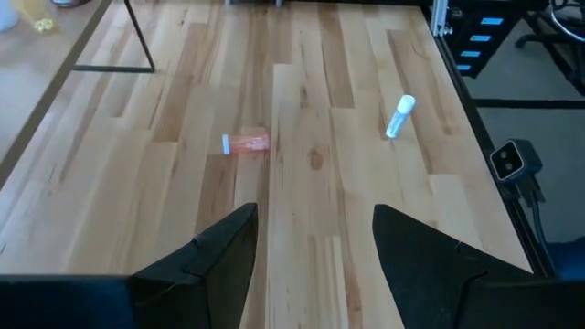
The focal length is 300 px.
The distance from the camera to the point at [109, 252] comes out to 33.9 cm.
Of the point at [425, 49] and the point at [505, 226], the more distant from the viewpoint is the point at [425, 49].
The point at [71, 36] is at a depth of 30.8 cm.
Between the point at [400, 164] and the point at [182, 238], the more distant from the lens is the point at [400, 164].
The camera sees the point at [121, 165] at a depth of 40.0 cm.
